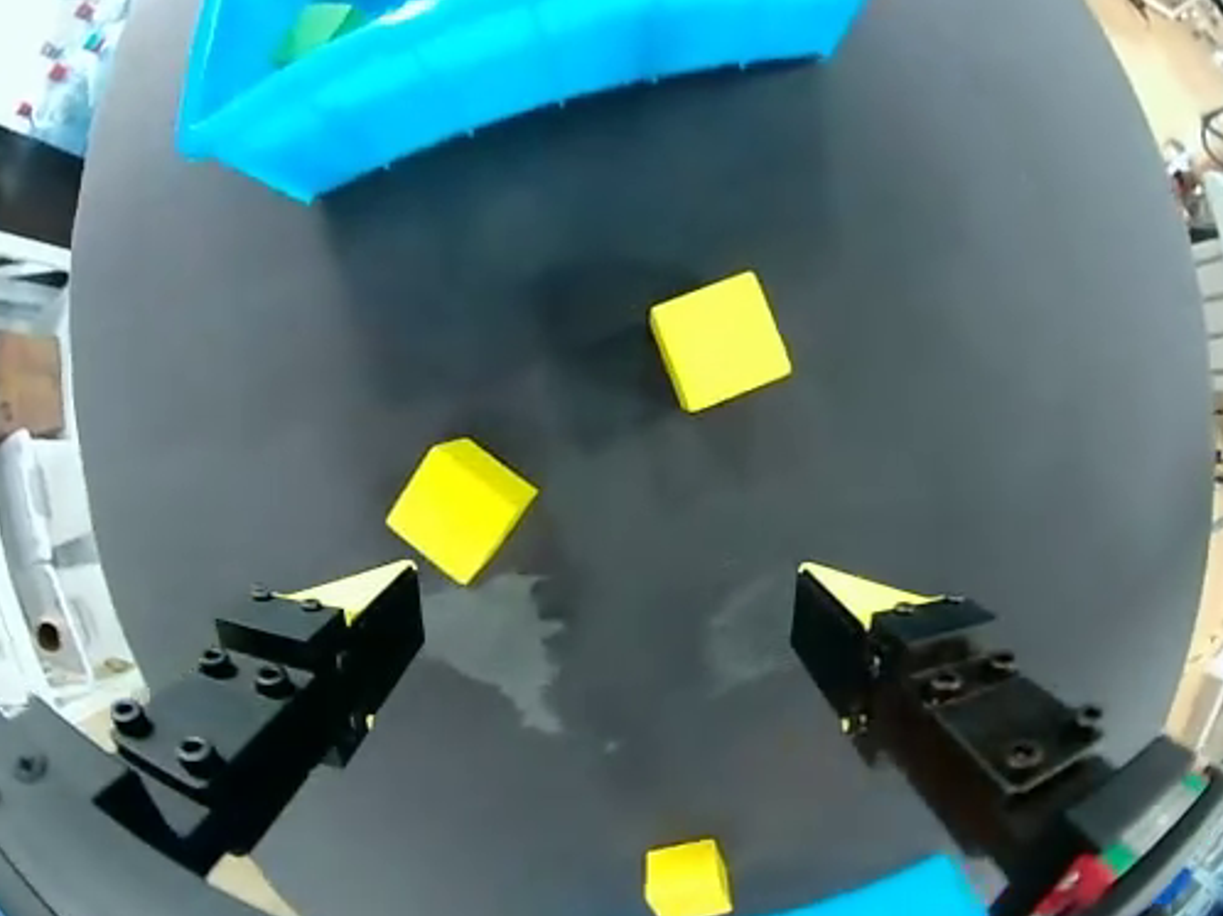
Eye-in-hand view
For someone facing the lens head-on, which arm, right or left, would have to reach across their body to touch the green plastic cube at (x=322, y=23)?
left
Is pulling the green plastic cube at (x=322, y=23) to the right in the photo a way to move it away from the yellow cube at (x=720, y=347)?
no
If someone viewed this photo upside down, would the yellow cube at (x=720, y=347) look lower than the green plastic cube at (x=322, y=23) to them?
no
